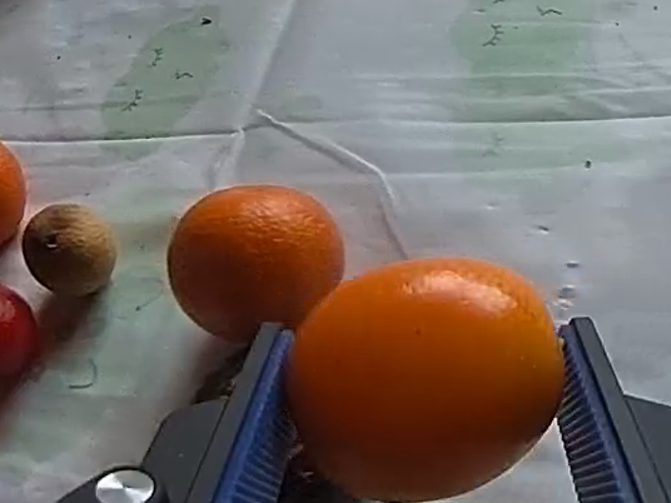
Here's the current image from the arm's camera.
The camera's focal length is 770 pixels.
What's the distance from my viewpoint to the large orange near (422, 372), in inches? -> 4.0 in.
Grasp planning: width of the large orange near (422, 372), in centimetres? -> 4.0 cm.
